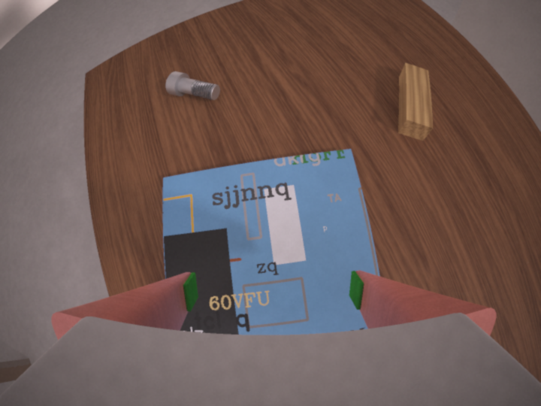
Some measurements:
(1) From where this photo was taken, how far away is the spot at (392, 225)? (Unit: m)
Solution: about 0.197 metres
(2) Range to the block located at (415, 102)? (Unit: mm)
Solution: about 205 millimetres
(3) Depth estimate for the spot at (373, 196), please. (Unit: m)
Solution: about 0.205 metres
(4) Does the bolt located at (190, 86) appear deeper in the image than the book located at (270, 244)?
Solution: yes
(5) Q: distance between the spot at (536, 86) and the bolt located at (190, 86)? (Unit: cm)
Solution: about 72.1 centimetres
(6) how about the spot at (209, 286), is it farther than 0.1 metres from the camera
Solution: yes
